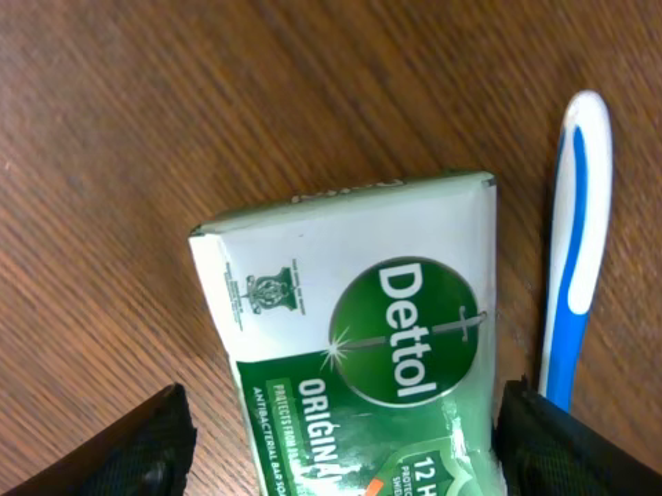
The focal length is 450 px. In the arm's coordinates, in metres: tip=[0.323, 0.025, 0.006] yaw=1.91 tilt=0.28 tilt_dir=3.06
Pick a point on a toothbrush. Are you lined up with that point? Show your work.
Toothbrush: at (582, 199)
Going straight down, the gripper lands at: (344, 407)
Error right in the image ≈ 0.053 m
Error up in the image ≈ 0.044 m
Image right, in the arm's axes = (cos(yaw), sin(yaw)) = (cos(1.91), sin(1.91)) = (-0.333, 0.943)
Image up, in the arm's axes = (-sin(yaw), cos(yaw)) = (-0.943, -0.333)
Move = error right · image right + error up · image up = 0.053 · (-0.333, 0.943) + 0.044 · (-0.943, -0.333) = (-0.059, 0.035) m
New position = tip + move = (0.323, 0.025) + (-0.059, 0.035) = (0.264, 0.060) m
Length of the move = √((-0.059)² + 0.035²) = 0.069 m
Lined up (within 0.02 m)? 0.069 ≥ 0.02, so no
